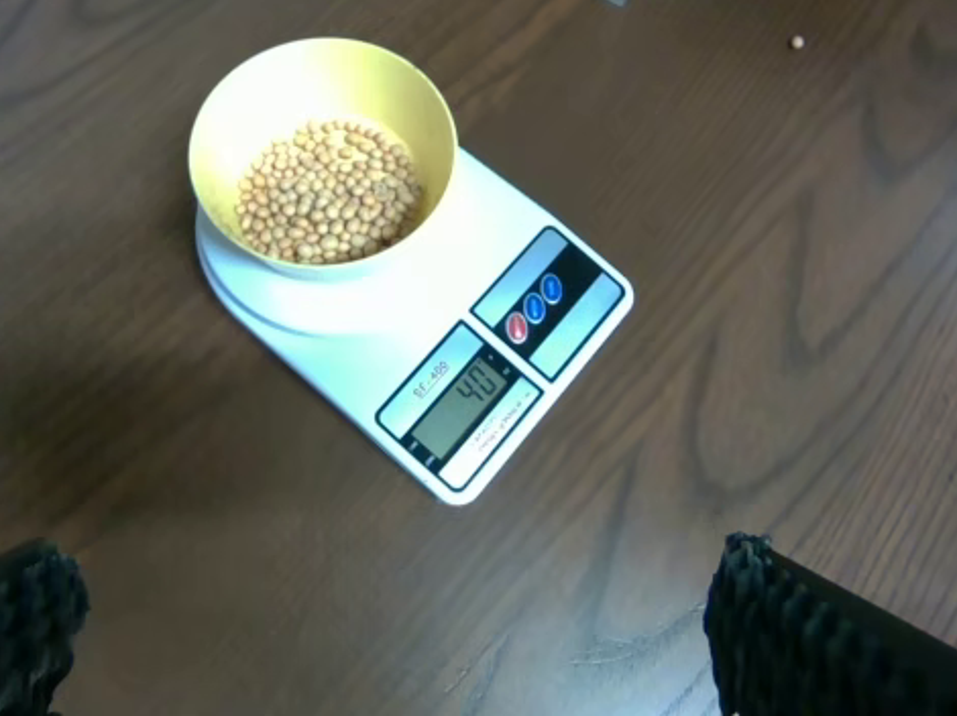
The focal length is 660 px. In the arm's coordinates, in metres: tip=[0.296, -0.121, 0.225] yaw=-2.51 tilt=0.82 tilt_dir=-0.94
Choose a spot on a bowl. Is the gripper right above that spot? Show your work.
Bowl: at (320, 78)
Going straight down, the gripper lands at: (396, 594)
Error right in the picture ≈ -0.040 m
Error up in the picture ≈ 0.239 m
Picture right, in the arm's axes = (cos(yaw), sin(yaw)) = (cos(-2.51), sin(-2.51)) = (-0.807, -0.590)
Picture up, in the arm's axes = (-sin(yaw), cos(yaw)) = (0.590, -0.807)
Move = error right · picture right + error up · picture up = -0.040 · (-0.807, -0.590) + 0.239 · (0.590, -0.807) = (0.173, -0.169) m
Target = tip + move = (0.296, -0.121) + (0.173, -0.169) = (0.469, -0.290) m
Length of the move = √(0.173² + (-0.169)²) = 0.242 m
Lined up (within 0.02 m)? 0.242 ≥ 0.02, so no
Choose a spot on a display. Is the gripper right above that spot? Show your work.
Display: at (465, 401)
Going straight down, the gripper lands at: (396, 594)
Error right in the picture ≈ 0.033 m
Error up in the picture ≈ 0.090 m
Picture right, in the arm's axes = (cos(yaw), sin(yaw)) = (cos(-2.51), sin(-2.51)) = (-0.807, -0.590)
Picture up, in the arm's axes = (-sin(yaw), cos(yaw)) = (0.590, -0.807)
Move = error right · picture right + error up · picture up = 0.033 · (-0.807, -0.590) + 0.090 · (0.590, -0.807) = (0.026, -0.092) m
Target = tip + move = (0.296, -0.121) + (0.026, -0.092) = (0.322, -0.213) m
Length of the move = √(0.026² + (-0.092)²) = 0.096 m
Lined up (within 0.02 m)? 0.096 ≥ 0.02, so no
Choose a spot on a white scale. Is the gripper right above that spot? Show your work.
White scale: at (442, 346)
Going straight down, the gripper lands at: (396, 594)
Error right in the picture ≈ 0.022 m
Error up in the picture ≈ 0.116 m
Picture right, in the arm's axes = (cos(yaw), sin(yaw)) = (cos(-2.51), sin(-2.51)) = (-0.807, -0.590)
Picture up, in the arm's axes = (-sin(yaw), cos(yaw)) = (0.590, -0.807)
Move = error right · picture right + error up · picture up = 0.022 · (-0.807, -0.590) + 0.116 · (0.590, -0.807) = (0.051, -0.107) m
Target = tip + move = (0.296, -0.121) + (0.051, -0.107) = (0.347, -0.228) m
Length of the move = √(0.051² + (-0.107)²) = 0.119 m
Lined up (within 0.02 m)? 0.119 ≥ 0.02, so no
